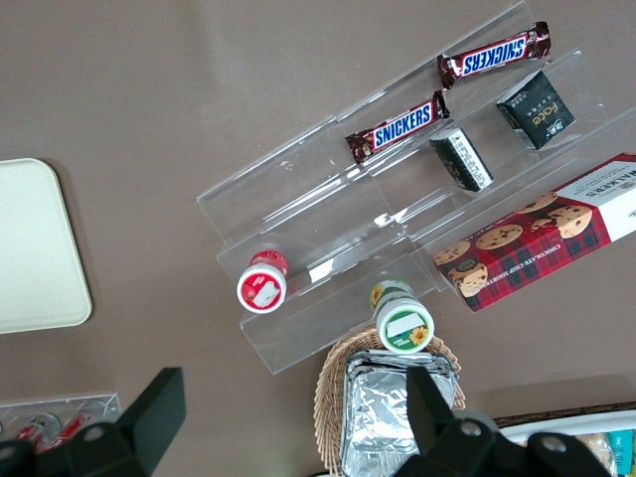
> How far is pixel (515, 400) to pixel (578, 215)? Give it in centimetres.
About 41.3cm apart.
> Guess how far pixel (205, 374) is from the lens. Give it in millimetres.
Looks like 635mm.
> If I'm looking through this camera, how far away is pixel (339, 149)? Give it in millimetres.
Pixel (339, 149) sits about 551mm away.
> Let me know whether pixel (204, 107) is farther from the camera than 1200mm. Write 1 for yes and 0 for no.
0
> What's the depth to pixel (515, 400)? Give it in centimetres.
65.6cm, roughly.
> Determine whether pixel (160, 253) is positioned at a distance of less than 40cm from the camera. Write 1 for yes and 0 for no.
0
